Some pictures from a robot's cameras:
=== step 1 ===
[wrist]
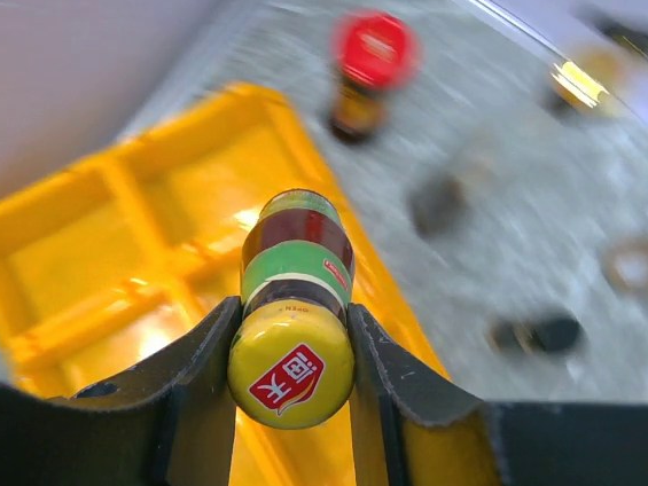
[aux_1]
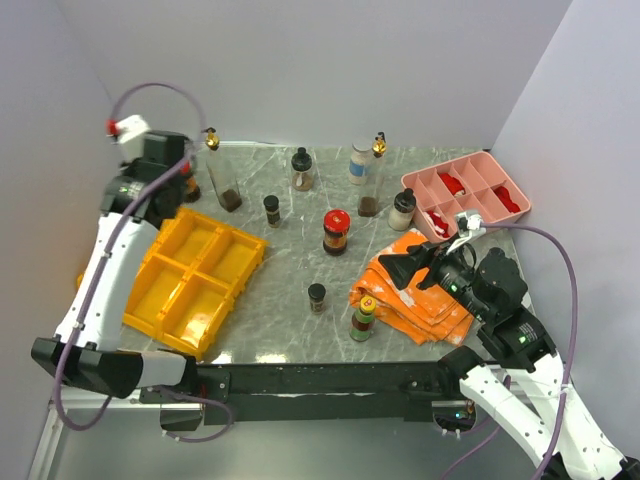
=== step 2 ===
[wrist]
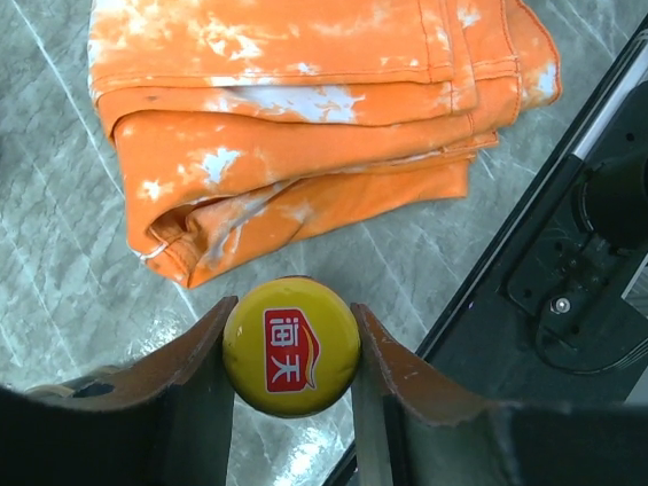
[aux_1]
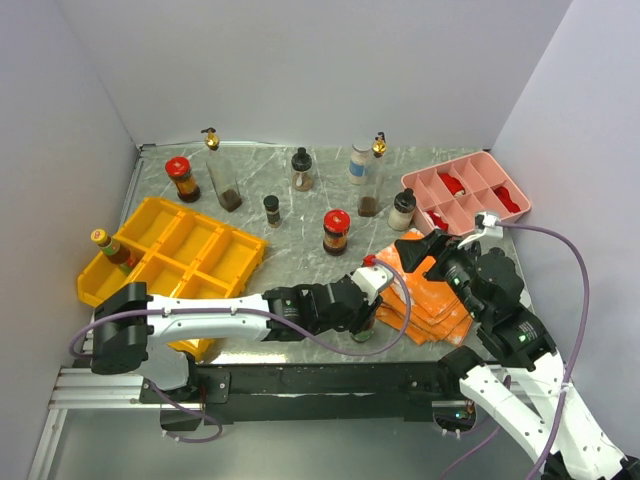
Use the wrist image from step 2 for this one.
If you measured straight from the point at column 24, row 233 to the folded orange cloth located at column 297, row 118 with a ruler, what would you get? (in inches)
Approximately 8 inches.
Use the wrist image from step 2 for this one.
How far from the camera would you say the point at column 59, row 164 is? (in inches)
Estimated at 12 inches.
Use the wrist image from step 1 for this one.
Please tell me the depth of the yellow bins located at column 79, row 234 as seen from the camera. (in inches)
17 inches, roughly.
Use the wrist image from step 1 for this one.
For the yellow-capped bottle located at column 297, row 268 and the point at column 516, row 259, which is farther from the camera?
The point at column 516, row 259, by depth.
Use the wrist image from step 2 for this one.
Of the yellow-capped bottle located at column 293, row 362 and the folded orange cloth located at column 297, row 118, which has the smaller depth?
Looks like the yellow-capped bottle.
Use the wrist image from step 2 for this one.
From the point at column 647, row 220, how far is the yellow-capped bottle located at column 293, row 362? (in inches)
I'd say 10 inches.
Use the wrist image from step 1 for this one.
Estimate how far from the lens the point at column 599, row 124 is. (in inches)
Its depth is about 21 inches.
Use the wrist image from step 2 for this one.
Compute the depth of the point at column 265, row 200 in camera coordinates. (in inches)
Looks like 11 inches.
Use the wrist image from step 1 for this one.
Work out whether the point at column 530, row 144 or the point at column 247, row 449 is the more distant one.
It would be the point at column 530, row 144.
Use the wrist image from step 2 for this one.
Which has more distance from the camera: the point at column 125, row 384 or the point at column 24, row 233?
I think the point at column 24, row 233.
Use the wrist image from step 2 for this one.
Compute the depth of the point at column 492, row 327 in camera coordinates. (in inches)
Looks like 12 inches.
